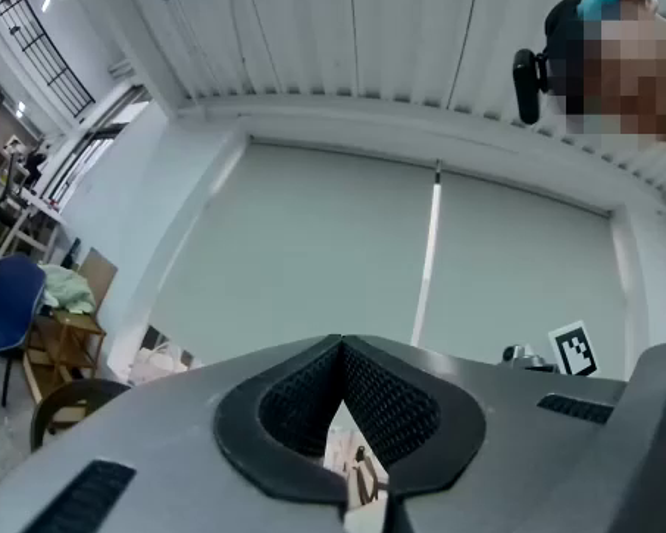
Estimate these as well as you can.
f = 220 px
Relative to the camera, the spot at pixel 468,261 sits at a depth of 123 centimetres.
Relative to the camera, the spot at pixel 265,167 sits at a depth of 167 centimetres.
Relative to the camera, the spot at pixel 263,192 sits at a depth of 158 centimetres.
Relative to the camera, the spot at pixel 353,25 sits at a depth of 88 centimetres.
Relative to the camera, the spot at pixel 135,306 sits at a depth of 126 centimetres.
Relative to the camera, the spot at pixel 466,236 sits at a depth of 127 centimetres.
